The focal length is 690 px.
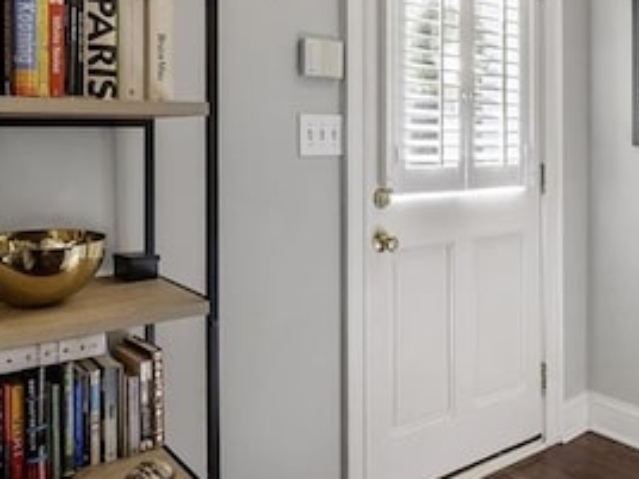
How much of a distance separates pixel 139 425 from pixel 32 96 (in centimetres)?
74

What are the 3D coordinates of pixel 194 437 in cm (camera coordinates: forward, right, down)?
(183, -32, 49)

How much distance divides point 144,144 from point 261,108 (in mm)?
360

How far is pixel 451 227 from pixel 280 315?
0.76 m

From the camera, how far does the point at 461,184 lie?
2395 millimetres

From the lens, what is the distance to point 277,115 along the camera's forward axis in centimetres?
187

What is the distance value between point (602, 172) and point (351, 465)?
1.57 meters

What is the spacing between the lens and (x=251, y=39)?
5.88 feet

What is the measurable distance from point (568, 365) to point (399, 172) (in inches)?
49.2

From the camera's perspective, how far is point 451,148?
2.34 meters

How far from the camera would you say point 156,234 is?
169 cm

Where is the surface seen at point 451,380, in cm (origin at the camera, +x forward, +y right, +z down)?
(250, 45, 46)

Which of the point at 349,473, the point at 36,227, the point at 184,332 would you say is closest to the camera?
the point at 36,227

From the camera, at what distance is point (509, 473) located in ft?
8.71

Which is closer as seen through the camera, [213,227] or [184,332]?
[213,227]

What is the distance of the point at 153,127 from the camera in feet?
5.28

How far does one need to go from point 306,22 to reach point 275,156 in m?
0.40

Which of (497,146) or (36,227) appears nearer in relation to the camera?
(36,227)

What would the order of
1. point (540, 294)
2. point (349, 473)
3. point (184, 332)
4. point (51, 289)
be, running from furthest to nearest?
point (540, 294) → point (349, 473) → point (184, 332) → point (51, 289)

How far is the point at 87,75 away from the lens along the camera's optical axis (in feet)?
4.00

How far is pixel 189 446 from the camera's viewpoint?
1.83 meters

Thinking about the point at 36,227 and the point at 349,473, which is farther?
the point at 349,473

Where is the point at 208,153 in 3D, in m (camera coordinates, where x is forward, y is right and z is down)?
(1.36, -0.22, -0.18)
